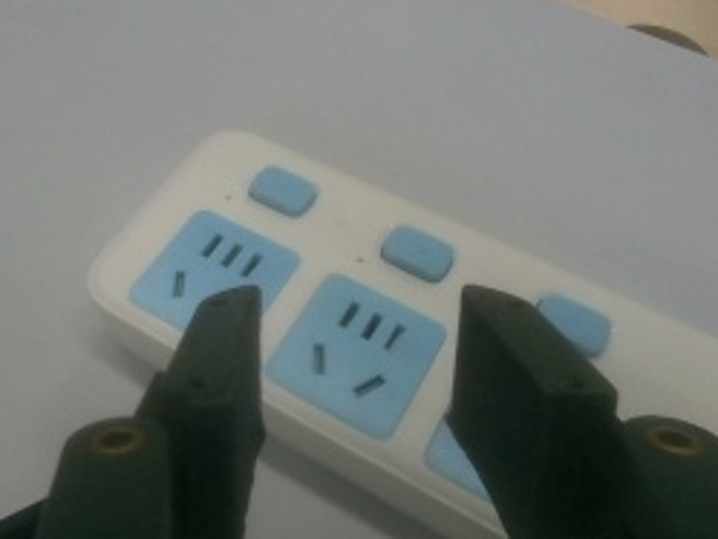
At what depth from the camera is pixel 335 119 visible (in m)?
0.24

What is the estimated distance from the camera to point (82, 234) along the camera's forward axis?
0.20 metres

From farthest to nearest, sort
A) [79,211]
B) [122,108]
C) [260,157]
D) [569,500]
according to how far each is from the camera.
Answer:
1. [122,108]
2. [79,211]
3. [260,157]
4. [569,500]

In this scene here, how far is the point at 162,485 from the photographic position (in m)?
0.06

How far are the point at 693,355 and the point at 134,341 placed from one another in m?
0.14

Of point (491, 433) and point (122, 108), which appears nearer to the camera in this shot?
point (491, 433)

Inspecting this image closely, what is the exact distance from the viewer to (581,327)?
0.16 m

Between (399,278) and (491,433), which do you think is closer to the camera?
(491,433)

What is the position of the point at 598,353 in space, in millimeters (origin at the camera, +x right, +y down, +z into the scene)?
(57, 20, 156)

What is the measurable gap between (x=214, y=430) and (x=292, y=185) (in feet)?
0.38

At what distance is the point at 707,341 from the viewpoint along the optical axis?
160mm

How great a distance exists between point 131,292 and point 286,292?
0.04 m

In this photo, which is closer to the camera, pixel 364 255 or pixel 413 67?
pixel 364 255

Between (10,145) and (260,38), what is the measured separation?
0.11m

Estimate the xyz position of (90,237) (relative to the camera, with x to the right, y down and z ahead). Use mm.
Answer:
(-90, -11, 203)

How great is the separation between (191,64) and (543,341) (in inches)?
8.22

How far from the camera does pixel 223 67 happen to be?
249 millimetres

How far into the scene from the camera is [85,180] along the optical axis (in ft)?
0.71

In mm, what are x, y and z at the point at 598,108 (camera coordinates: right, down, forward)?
(89, -61, 247)

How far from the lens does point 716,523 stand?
59 millimetres

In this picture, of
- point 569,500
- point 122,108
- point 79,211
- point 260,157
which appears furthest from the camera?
point 122,108

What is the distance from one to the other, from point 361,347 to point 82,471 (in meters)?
0.10

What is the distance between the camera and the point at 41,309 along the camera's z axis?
188mm
